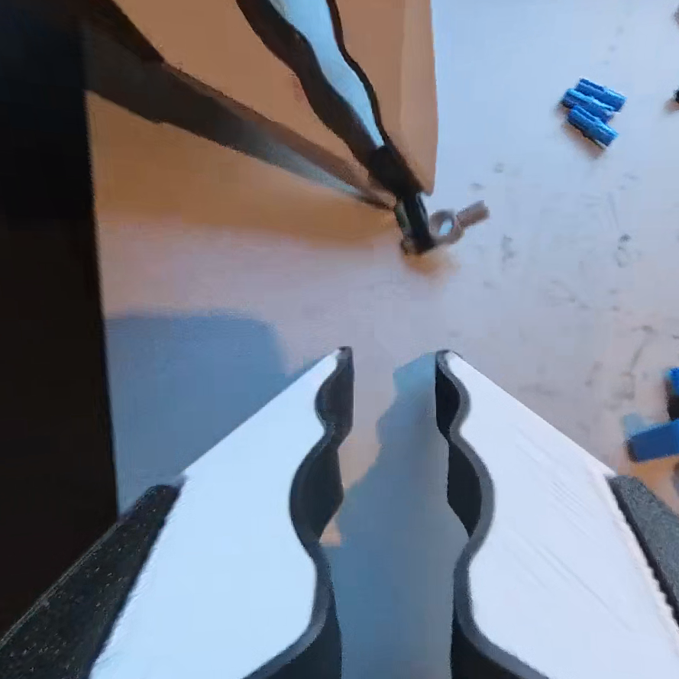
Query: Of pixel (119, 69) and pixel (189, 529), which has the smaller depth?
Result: pixel (189, 529)
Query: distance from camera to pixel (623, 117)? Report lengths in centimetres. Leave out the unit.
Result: 19.7
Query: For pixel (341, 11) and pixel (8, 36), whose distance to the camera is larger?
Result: pixel (8, 36)
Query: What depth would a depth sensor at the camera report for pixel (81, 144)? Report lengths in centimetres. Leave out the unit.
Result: 25.7
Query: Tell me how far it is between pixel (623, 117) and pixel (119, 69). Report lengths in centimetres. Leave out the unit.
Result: 14.7
